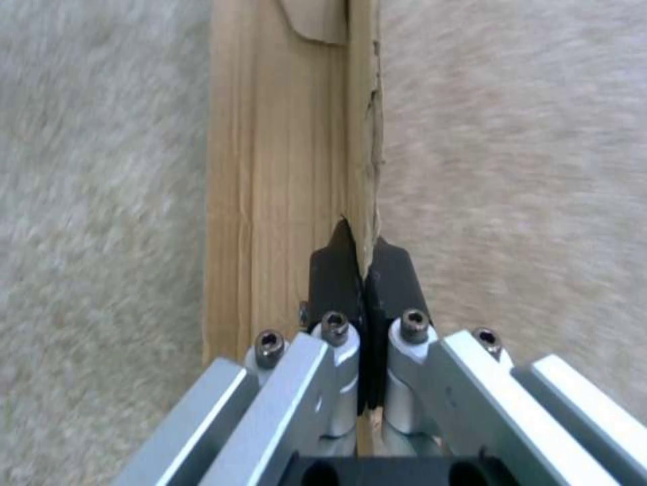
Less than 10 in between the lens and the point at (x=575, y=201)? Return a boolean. true
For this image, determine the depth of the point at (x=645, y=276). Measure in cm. 17.2
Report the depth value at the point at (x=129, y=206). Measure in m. 0.159
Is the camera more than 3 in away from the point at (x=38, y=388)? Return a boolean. true
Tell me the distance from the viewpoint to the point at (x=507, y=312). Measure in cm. 16.3
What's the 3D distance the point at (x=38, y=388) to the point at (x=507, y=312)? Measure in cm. 22.2
